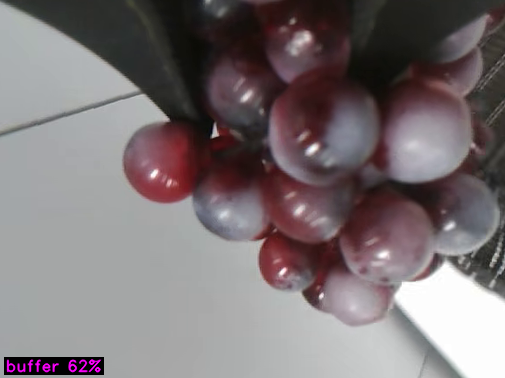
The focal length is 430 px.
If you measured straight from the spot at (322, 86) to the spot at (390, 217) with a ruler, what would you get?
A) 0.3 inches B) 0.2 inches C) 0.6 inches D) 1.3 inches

D)

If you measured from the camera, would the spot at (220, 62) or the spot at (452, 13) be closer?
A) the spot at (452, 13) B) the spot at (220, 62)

A)

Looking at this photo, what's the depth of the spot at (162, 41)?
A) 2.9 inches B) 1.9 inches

A)

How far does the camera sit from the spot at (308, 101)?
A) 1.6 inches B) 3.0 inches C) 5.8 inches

B)

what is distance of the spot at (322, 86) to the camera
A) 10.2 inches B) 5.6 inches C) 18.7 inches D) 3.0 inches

D)

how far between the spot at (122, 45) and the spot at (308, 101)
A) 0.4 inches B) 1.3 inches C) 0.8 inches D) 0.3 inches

B)

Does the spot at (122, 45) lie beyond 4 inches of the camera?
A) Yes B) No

B)

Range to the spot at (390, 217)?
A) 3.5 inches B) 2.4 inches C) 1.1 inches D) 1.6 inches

A)

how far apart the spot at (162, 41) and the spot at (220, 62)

0.8 inches

